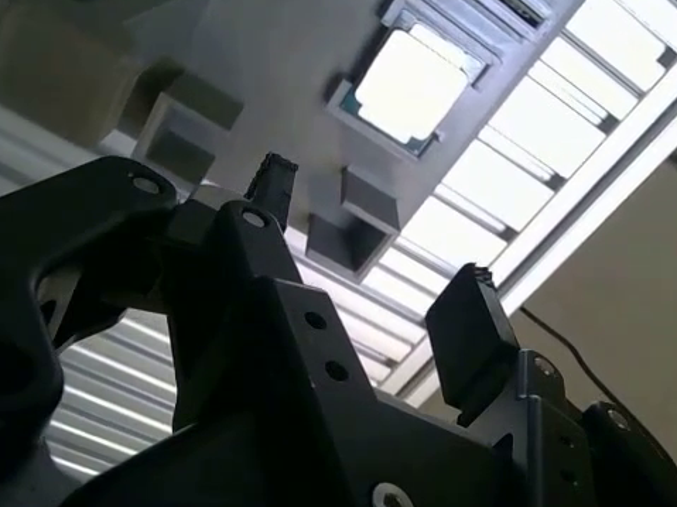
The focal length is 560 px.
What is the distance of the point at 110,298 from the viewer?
98 millimetres

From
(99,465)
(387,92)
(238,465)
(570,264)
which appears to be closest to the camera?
(238,465)

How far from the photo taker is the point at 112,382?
388 mm

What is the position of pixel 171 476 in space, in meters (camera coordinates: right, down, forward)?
(-0.019, 0.025, 0.064)

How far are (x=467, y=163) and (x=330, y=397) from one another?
0.249m

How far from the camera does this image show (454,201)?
31.3 centimetres

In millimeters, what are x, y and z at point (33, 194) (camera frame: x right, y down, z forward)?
(-47, -9, 87)

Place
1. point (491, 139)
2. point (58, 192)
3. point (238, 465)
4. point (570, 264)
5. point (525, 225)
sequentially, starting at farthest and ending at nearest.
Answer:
1. point (570, 264)
2. point (525, 225)
3. point (491, 139)
4. point (58, 192)
5. point (238, 465)

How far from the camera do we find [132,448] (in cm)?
42.4

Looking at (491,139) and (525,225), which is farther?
(525,225)

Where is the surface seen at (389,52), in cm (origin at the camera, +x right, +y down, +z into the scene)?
(2.3, -9.0, 25.1)

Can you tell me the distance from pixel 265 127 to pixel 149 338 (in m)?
0.169

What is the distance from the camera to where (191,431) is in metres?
0.073

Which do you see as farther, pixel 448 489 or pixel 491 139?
pixel 491 139

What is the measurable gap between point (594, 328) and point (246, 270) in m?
1.461

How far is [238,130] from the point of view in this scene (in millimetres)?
286

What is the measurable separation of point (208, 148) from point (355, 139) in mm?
76

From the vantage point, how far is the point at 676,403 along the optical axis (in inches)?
59.71

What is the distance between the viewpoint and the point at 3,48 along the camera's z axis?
0.132 meters

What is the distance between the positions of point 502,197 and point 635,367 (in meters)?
1.374

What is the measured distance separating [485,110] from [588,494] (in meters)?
0.227

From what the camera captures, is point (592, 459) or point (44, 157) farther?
point (44, 157)

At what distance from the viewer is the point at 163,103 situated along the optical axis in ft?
0.785
